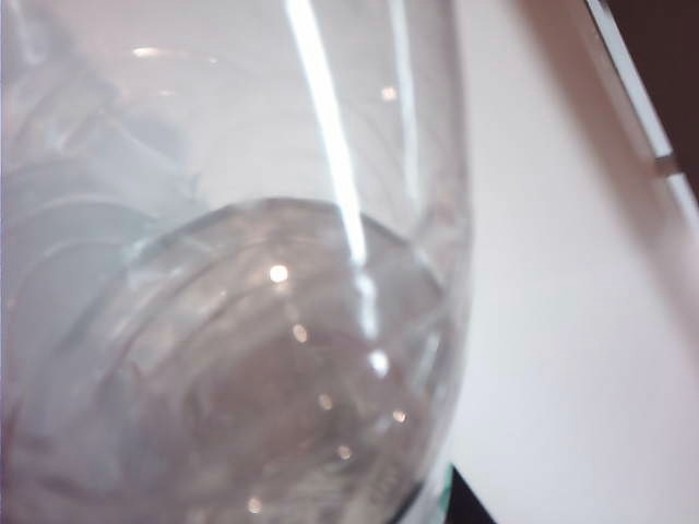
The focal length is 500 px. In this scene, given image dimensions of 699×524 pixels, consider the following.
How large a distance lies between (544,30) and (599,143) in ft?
0.379

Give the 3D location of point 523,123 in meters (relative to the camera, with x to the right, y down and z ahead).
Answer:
(0.132, -0.107, 0.392)

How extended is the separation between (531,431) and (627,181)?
26.9 cm

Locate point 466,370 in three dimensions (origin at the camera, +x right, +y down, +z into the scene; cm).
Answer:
(7.5, 7.4, 33.6)

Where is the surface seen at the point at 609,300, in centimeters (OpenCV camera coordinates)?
(22.9, 3.6, 44.9)

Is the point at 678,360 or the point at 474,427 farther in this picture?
the point at 678,360

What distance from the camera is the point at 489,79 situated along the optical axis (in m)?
0.370

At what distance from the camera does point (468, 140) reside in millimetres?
345

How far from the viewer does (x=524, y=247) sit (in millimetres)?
383

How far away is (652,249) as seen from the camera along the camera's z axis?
506 mm

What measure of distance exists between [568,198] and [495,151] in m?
0.098

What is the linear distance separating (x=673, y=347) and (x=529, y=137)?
29.3 centimetres

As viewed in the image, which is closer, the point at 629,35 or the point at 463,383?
the point at 463,383

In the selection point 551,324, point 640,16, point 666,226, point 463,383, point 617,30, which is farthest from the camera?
point 666,226

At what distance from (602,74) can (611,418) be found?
12.38 inches

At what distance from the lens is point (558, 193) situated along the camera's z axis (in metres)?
0.414

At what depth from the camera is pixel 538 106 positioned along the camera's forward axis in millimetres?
406

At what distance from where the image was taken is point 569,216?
42.2cm

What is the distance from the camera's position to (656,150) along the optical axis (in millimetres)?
522

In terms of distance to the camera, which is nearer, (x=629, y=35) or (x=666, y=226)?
(x=629, y=35)

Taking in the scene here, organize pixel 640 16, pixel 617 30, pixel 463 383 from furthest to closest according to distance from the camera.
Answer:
pixel 617 30 → pixel 640 16 → pixel 463 383

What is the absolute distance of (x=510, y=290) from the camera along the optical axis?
1.212ft

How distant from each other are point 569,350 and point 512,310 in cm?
7.9
